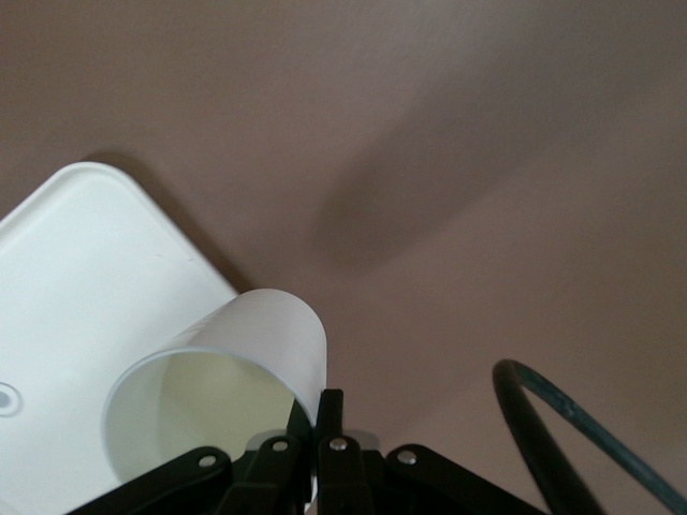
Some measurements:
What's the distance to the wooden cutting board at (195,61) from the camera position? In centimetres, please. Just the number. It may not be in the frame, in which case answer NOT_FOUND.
NOT_FOUND
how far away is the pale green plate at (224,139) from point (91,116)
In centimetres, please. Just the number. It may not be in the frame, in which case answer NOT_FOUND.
NOT_FOUND
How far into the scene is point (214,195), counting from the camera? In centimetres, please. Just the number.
27.7
